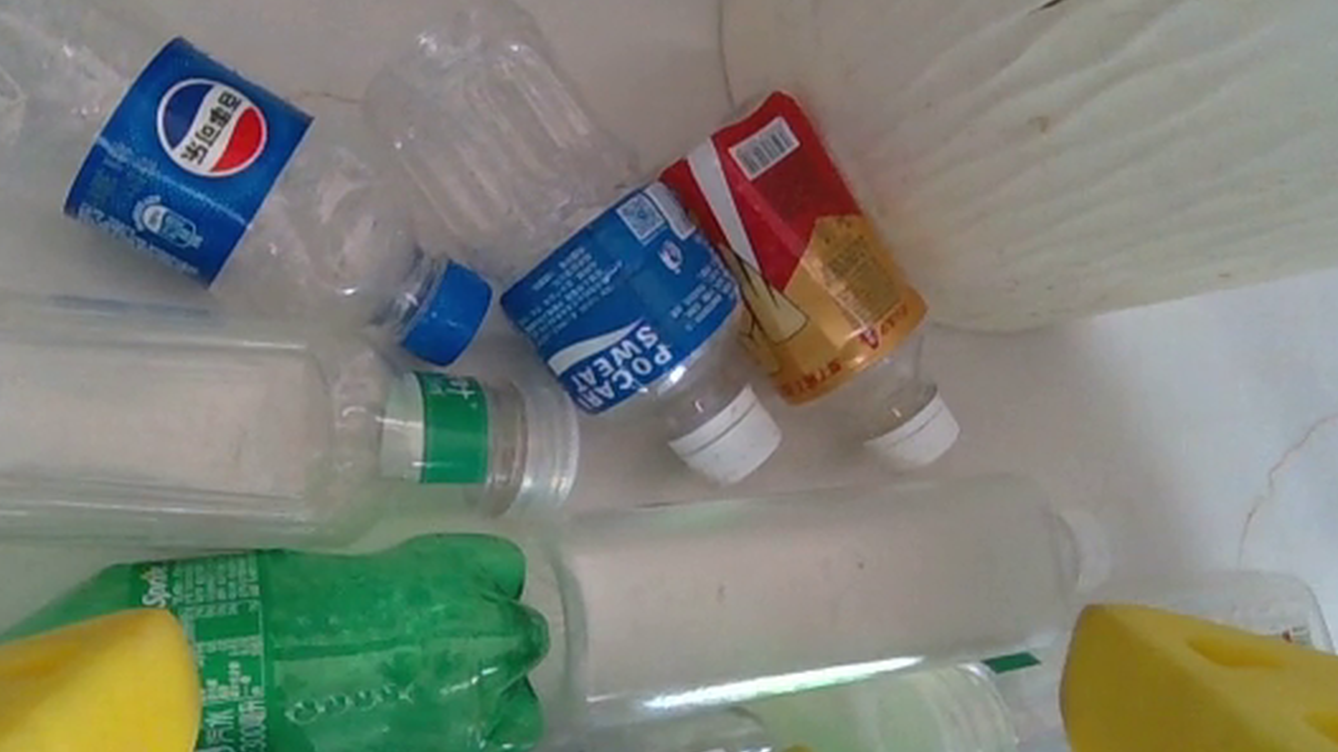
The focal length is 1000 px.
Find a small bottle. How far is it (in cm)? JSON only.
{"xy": [77, 417], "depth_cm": 22.4}
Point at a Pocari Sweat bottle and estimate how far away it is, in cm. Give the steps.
Location: (618, 290)
Opposite edges: (422, 37), (752, 465)
Size in pixels = sqrt((752 - 422)**2 + (465 - 37)**2) = 540 px
True size ~ 16.0 cm
Depth = focal length * true size / size in pixels = 1000 * 16.0 / 540 = 29.6 cm
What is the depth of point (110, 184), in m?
0.248
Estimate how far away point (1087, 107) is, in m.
0.253
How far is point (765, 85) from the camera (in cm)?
36.0
